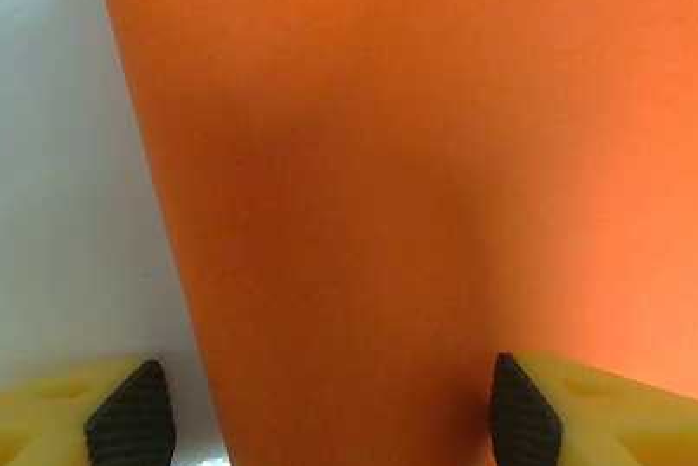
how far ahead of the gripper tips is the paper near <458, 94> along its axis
about 1.6cm
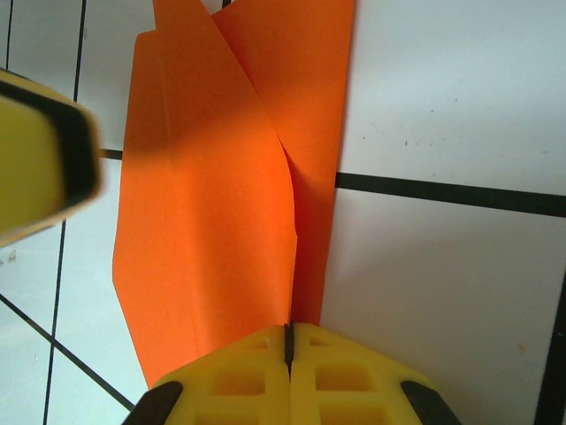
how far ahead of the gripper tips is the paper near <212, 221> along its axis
about 2.7cm
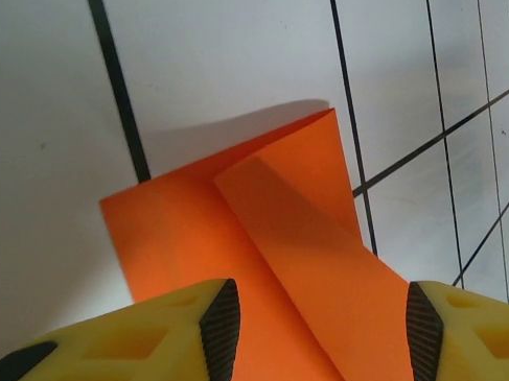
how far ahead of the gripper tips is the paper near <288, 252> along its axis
about 4.1cm
